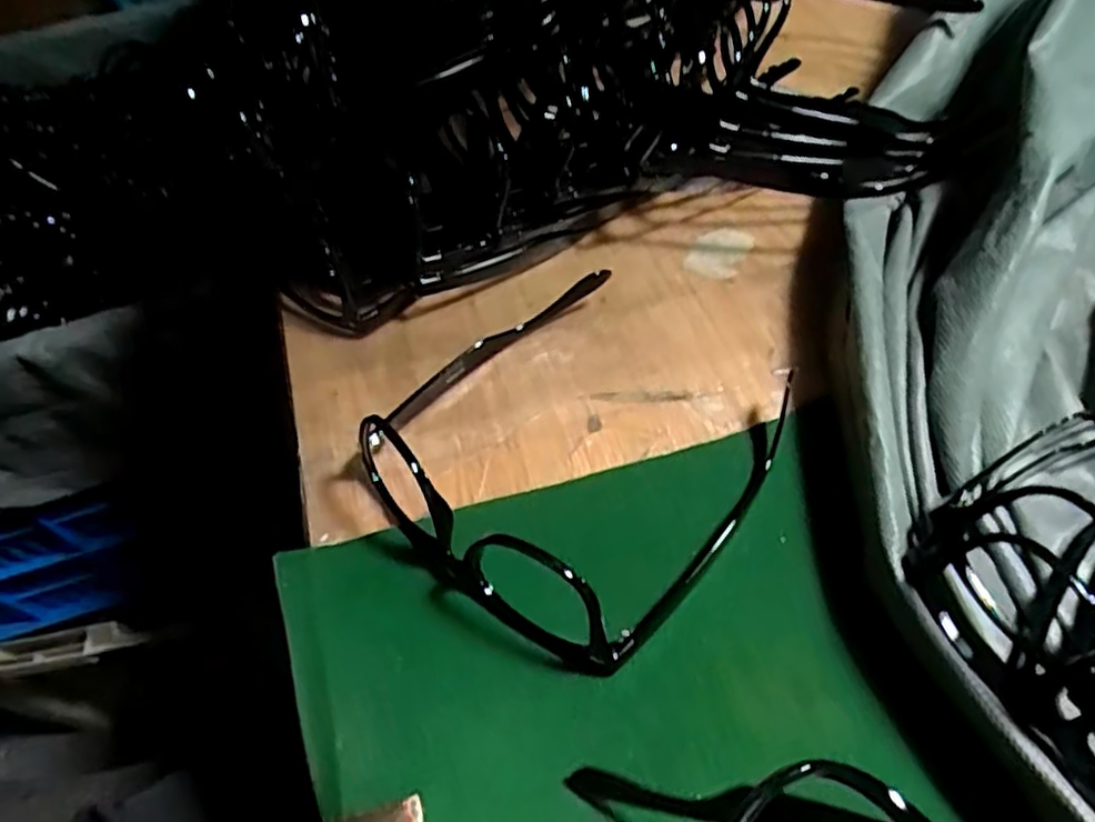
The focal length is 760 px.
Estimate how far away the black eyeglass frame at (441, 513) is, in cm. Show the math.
Opposite edges: (792, 371), (573, 670)
Physical size ≈ 16.1 cm
Size in pixels = √((792 − 573)² + (670 − 371)²) = 371 px
Distance from the camera = focal length × physical size ÷ size in pixels = 760 × 16.1 ÷ 371 = 33.0 cm
